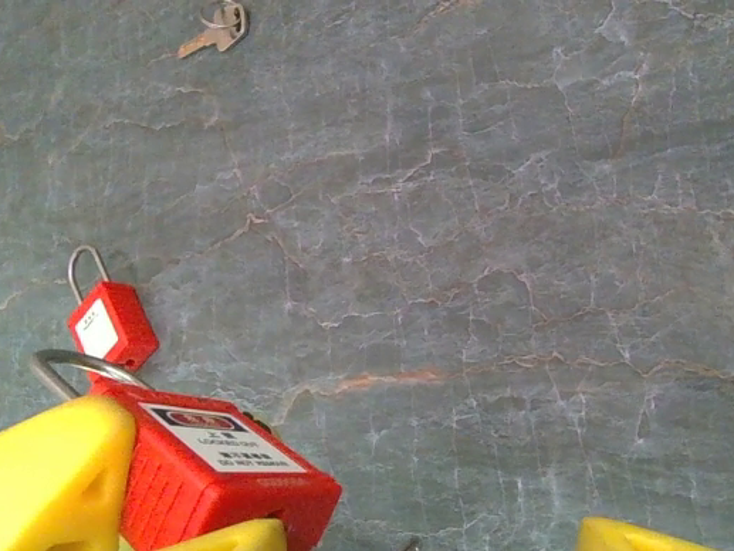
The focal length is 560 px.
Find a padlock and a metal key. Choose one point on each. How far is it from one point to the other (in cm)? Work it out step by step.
Padlock: at (110, 327), depth ≈ 30.1 cm
Metal key: at (236, 31), depth ≈ 29.7 cm
Gap in the image plane ≈ 17.4 cm
Depth gap = 30.1 - 29.7 = 0.4 cm
Distance = √(gap in the image plane² + depth gap²) = √(17.4² + 0.4²) = 17.4 cm
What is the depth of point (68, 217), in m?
0.358
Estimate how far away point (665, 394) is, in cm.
19.4
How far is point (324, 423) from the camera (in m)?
0.258
